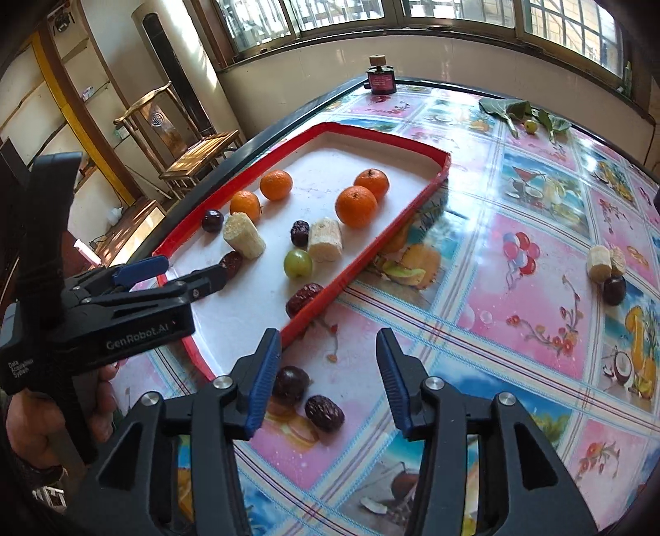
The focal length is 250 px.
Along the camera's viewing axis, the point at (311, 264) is nineteen centimetres out.
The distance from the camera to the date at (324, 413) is thirteen centimetres.
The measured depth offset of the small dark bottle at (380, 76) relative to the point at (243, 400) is thirty-one centimetres.
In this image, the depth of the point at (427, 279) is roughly eighteen centimetres.
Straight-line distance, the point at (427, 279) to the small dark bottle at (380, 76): forty-three centimetres.
